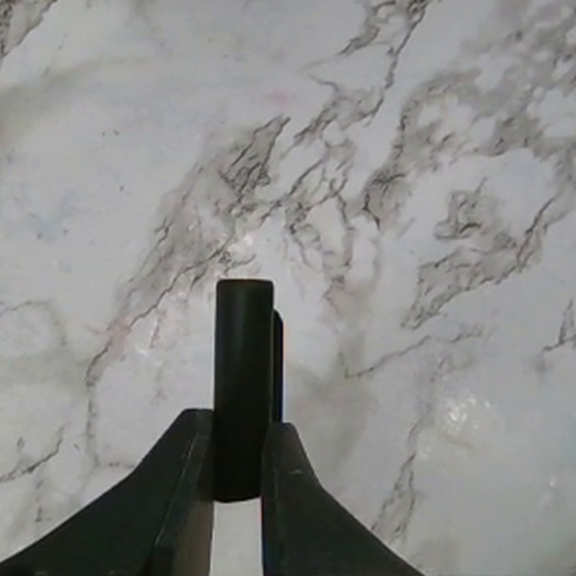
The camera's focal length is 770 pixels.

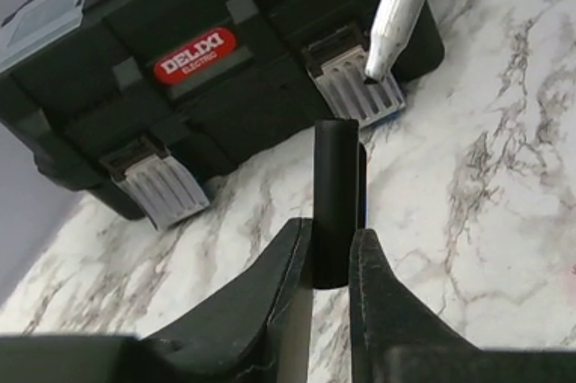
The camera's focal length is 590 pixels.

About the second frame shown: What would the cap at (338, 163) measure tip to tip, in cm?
4 cm
